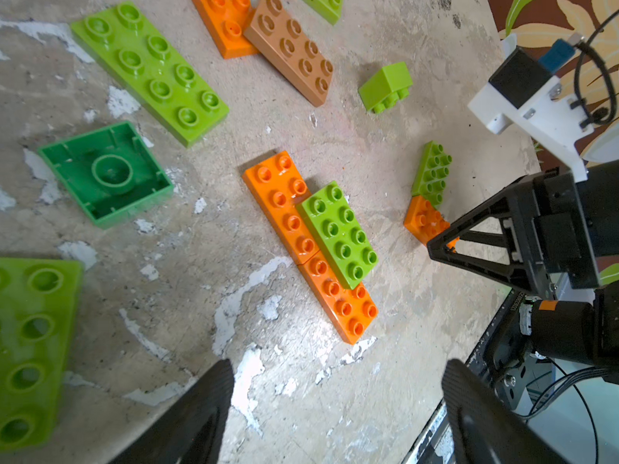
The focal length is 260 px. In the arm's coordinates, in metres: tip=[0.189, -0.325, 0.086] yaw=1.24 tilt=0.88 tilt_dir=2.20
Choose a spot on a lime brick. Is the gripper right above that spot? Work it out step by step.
Lime brick: at (116, 34)
Spot straight below the gripper: (269, 341)
Error right in the image ≈ -0.088 m
Error up in the image ≈ 0.142 m
Image right, in the arm's axes = (cos(yaw), sin(yaw)) = (cos(1.24), sin(1.24)) = (0.325, 0.946)
Image up, in the arm's axes = (-sin(yaw), cos(yaw)) = (-0.946, 0.325)
Move = error right × image right + error up × image up = -0.088 × (0.325, 0.946) + 0.142 × (-0.946, 0.325) = (-0.163, -0.037) m
New position = tip + move = (0.189, -0.325) + (-0.163, -0.037) = (0.026, -0.362) m
Distance to move = √((-0.163)² + (-0.037)²) = 0.167 m
Lined up (within 0.02 m)? 0.167 ≥ 0.02, so no
